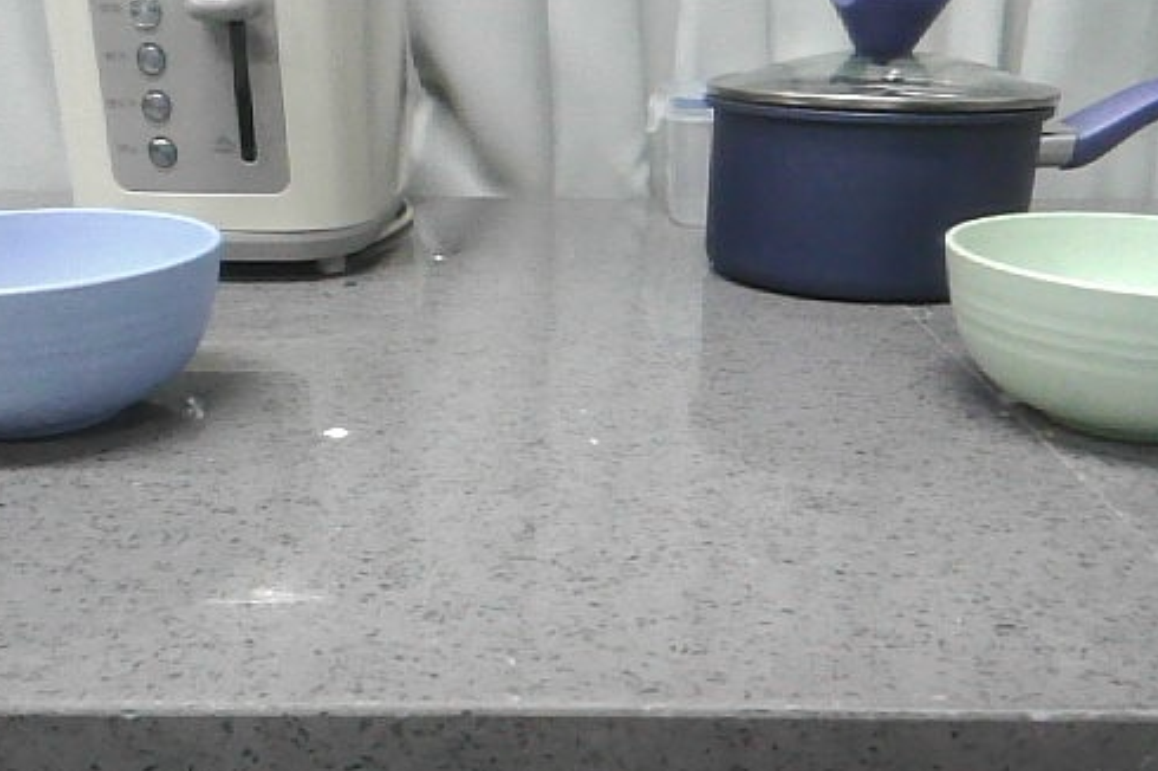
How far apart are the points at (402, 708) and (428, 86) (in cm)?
73.6
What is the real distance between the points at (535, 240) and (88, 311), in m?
0.576
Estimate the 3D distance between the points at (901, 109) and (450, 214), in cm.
46.3
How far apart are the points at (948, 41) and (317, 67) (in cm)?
48.4
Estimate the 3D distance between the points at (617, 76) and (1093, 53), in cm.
32.6
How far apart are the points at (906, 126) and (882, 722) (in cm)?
35.6
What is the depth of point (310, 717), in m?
0.245
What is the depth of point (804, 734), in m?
0.245
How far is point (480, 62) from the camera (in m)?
0.832
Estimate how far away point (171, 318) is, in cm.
37.2
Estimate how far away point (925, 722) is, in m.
0.245
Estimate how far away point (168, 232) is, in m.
0.438
